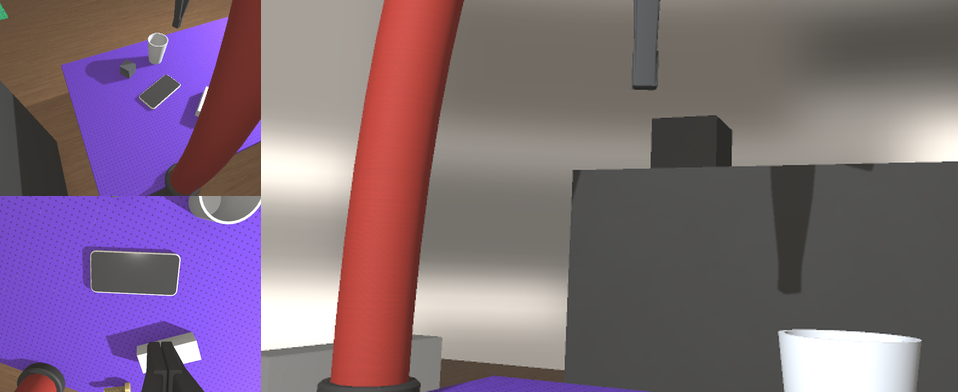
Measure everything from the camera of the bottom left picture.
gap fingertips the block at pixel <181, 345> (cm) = 26
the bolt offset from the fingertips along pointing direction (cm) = 23
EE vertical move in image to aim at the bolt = down
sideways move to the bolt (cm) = left by 4
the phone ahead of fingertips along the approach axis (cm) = 24
